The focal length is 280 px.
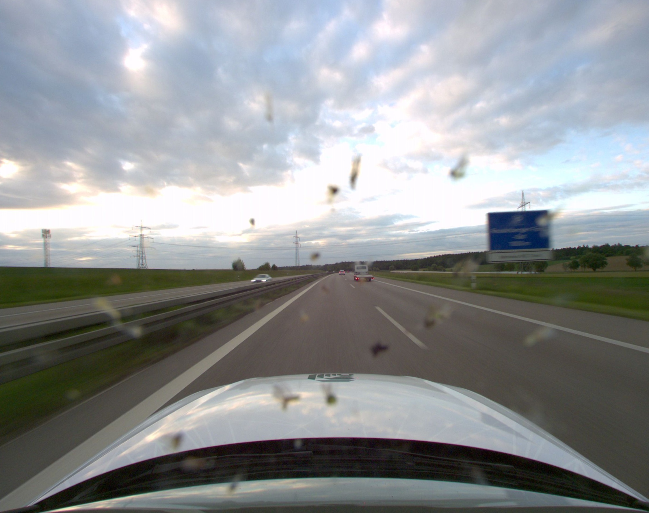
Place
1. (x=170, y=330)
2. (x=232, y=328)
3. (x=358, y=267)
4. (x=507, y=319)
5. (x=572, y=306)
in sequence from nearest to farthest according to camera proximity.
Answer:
(x=170, y=330) → (x=232, y=328) → (x=507, y=319) → (x=572, y=306) → (x=358, y=267)

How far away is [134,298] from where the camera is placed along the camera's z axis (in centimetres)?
2114

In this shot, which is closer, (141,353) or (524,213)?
(141,353)

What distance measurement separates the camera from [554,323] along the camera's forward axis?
743cm

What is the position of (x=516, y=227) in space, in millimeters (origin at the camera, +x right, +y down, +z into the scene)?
(12333, -1830, 17954)

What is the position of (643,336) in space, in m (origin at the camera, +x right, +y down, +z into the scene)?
(6.79, 1.70, 5.84)

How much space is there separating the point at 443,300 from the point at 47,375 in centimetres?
1320

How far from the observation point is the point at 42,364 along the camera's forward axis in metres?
3.34

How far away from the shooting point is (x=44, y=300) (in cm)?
1986

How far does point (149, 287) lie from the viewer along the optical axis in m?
32.4

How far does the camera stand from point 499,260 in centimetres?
1793

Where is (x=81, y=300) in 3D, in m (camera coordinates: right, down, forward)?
(-17.66, 3.18, 20.46)

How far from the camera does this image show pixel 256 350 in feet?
17.7

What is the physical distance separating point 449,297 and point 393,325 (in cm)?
840

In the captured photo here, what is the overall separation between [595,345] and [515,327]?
5.85 feet

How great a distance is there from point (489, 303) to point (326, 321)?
7683 millimetres

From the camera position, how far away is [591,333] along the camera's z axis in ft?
20.6

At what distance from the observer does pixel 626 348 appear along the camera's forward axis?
16.7 ft

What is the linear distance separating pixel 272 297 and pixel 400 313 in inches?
325

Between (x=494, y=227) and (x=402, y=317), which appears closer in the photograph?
(x=402, y=317)

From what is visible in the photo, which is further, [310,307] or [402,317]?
[310,307]

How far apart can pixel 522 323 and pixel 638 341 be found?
2190 millimetres

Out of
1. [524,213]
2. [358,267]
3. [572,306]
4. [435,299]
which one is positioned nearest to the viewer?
[572,306]
